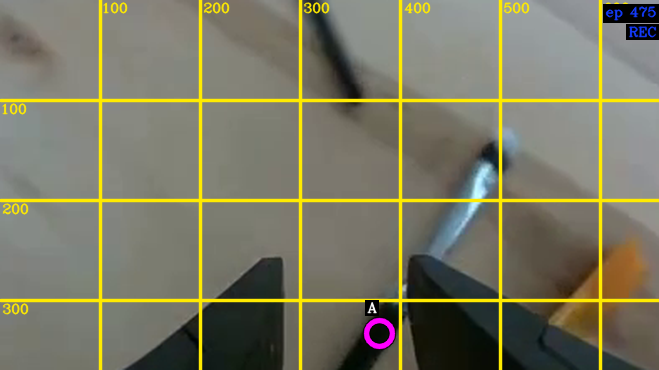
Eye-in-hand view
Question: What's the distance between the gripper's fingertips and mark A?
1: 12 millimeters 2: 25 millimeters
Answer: 2

